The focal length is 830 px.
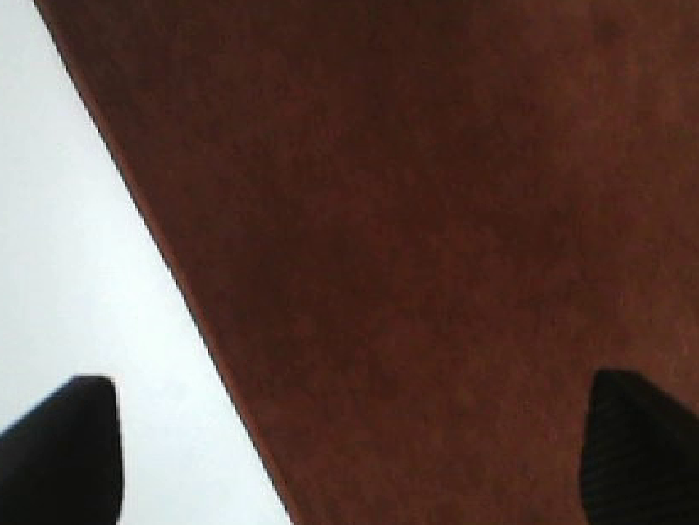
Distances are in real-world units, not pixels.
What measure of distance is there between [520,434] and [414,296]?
6.3cm

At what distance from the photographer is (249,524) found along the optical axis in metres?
0.303

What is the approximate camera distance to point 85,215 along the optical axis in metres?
0.288

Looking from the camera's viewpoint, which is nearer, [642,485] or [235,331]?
[642,485]

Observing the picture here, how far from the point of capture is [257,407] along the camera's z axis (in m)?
0.298

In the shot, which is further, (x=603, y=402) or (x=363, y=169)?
(x=363, y=169)

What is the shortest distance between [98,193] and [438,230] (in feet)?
0.390

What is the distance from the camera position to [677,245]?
29.9cm

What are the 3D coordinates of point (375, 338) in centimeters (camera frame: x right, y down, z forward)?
(0.9, 2.7, 29.8)

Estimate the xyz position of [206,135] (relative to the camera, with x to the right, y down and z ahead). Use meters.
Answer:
(-0.049, -0.044, 0.287)

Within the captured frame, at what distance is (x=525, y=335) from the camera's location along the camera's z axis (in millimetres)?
300

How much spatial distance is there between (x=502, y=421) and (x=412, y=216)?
8.0 centimetres

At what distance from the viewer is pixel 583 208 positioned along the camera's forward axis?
11.68 inches

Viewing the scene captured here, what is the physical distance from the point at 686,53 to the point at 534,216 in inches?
3.08

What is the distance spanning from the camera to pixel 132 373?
295 mm

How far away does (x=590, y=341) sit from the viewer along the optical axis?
0.990 ft

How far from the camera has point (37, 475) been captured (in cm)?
9.2

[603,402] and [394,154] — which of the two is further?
[394,154]

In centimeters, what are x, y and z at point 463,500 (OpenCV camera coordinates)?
(4.1, 8.5, 30.5)

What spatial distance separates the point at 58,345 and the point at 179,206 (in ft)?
0.210
